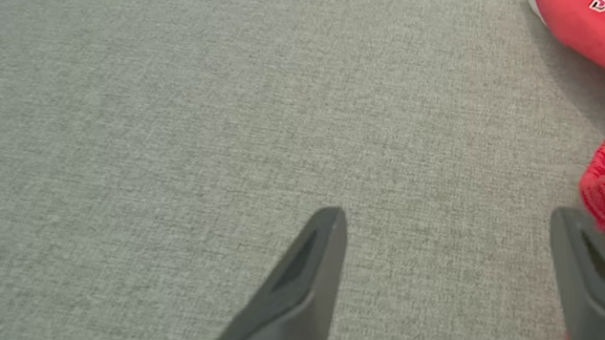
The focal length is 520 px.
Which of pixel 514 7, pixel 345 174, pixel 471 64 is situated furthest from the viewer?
pixel 514 7

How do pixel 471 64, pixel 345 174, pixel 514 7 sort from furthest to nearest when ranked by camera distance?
pixel 514 7
pixel 471 64
pixel 345 174

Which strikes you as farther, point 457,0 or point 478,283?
point 457,0

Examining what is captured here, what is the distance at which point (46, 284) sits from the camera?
162mm

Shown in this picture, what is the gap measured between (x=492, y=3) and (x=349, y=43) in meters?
0.08

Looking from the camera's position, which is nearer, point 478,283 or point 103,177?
point 478,283

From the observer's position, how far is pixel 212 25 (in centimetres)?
24.9

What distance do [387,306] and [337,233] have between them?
5.2cm

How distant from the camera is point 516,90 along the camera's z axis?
20.1cm

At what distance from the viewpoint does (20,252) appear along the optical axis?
17.1 cm

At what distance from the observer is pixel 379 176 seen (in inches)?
6.91

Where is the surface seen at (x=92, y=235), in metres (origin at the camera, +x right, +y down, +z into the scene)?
(-0.062, 0.020, 0.172)

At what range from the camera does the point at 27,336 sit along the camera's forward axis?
15.3 cm

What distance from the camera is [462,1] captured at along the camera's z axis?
0.839 ft

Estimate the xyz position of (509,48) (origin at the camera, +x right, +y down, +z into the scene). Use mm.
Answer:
(93, -56, 224)

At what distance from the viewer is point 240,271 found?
15.7cm

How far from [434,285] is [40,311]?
10.9 centimetres

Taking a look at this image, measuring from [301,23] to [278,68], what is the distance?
3.6 centimetres

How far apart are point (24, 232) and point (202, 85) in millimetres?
80

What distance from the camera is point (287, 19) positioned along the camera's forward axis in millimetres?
249

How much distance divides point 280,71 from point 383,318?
4.61 inches

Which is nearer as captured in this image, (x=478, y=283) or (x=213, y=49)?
(x=478, y=283)

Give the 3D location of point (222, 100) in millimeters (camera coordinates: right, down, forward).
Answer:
(-29, -26, 210)
